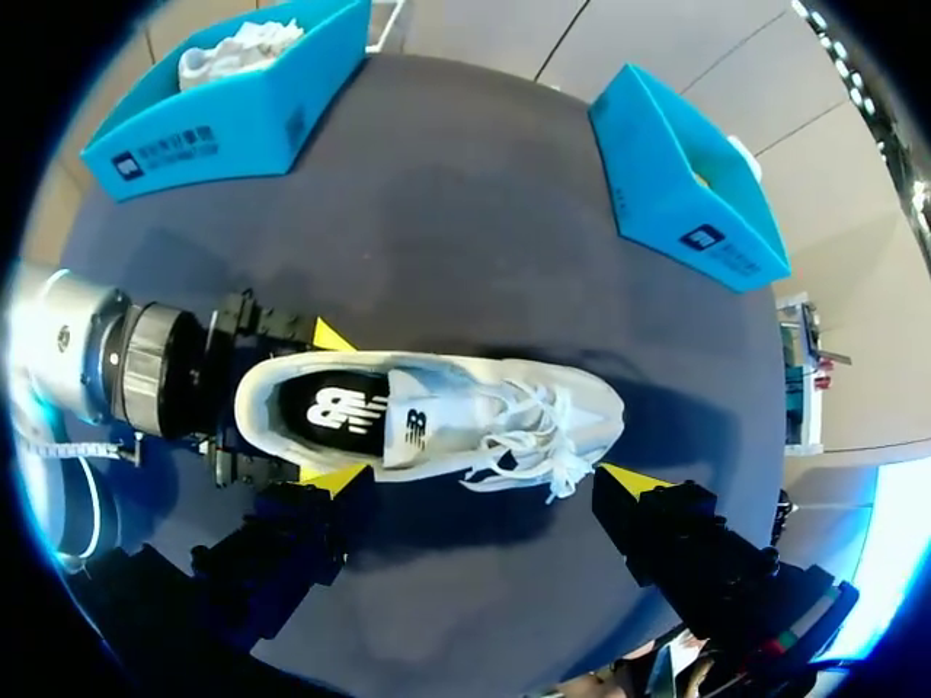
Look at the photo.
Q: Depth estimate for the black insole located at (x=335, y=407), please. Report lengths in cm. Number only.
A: 19.2
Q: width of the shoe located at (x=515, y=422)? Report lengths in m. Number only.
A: 0.067
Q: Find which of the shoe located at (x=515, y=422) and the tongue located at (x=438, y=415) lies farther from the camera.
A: shoe
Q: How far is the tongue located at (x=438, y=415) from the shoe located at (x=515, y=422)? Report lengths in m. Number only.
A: 0.054
